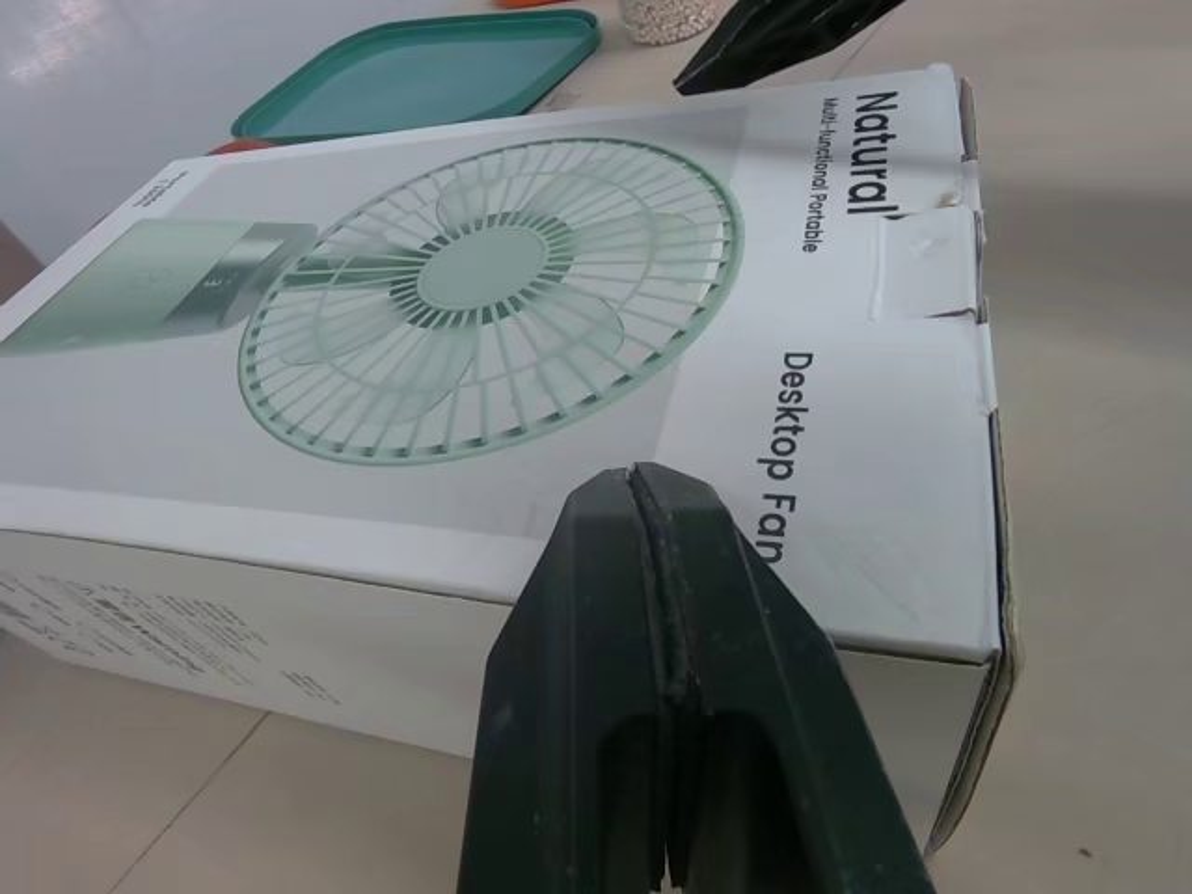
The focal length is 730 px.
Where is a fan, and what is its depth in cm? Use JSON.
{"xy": [514, 287], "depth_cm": 15.0}
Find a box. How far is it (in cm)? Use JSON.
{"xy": [311, 392], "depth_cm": 14.2}
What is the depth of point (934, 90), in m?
0.164
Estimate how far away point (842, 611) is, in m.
0.089
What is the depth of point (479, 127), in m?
0.197
